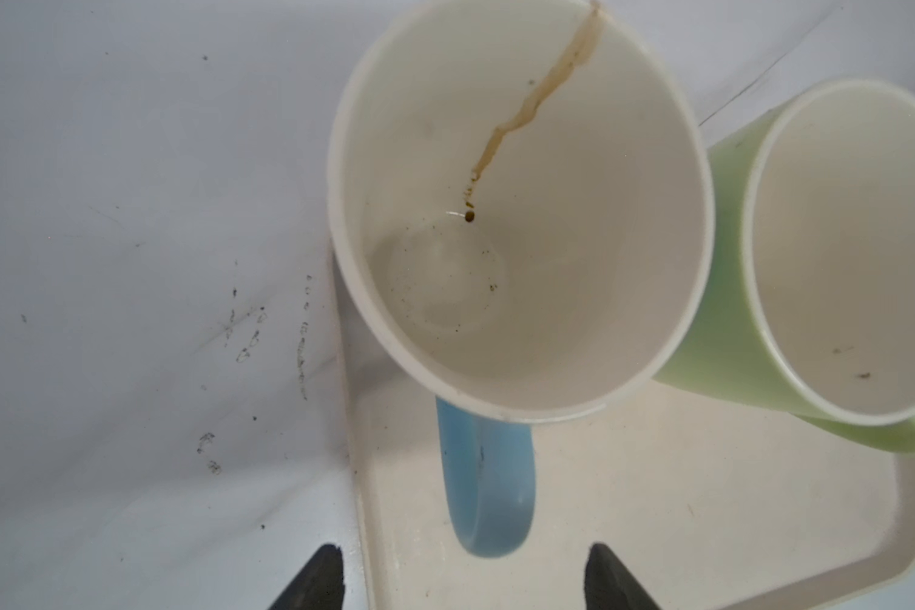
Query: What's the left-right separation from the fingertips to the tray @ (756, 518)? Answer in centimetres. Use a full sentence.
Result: Lining my fingers up with the tray @ (756, 518) takes a sideways move of 15.5 cm right.
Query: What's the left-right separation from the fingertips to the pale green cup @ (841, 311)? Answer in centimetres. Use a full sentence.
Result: Lining my fingers up with the pale green cup @ (841, 311) takes a sideways move of 12.6 cm right.
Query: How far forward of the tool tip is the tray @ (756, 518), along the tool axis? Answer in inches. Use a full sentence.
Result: The remaining forward travel before the fingers are even with the tray @ (756, 518) is 3.6 in.
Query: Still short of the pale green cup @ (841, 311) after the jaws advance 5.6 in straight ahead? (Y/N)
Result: N
